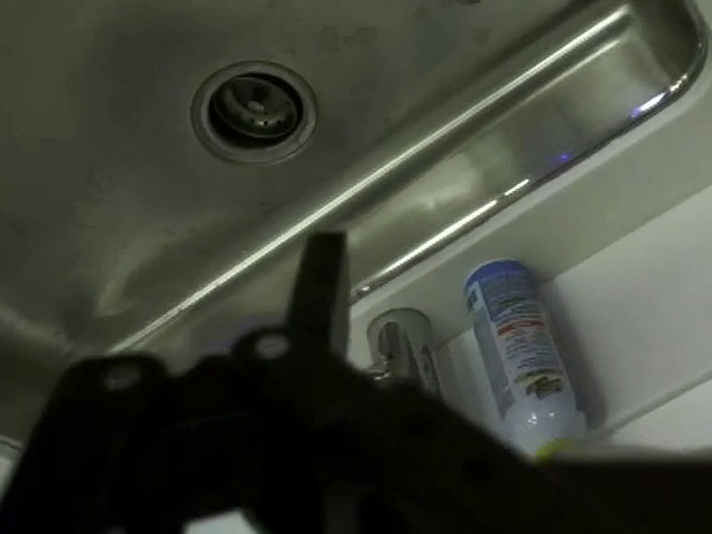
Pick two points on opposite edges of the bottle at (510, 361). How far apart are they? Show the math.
Actual span ≈ 6.3 cm
Endpoints: (486, 370), (555, 345)
Span in the image = √((555 − 486)² + (370 − 345)²) = 73 px
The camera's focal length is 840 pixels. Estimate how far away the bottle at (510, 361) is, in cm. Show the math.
Depth = focal length × actual span / span in the image = 840 × 6.3 / 73 = 72.5 cm
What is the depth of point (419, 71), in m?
0.866
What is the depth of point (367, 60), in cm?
84.8
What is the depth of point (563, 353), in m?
0.785
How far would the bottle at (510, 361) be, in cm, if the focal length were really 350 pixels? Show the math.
Depth = focal length × actual span / span in the image = 350 × 6.3 / 73 = 30.2 cm
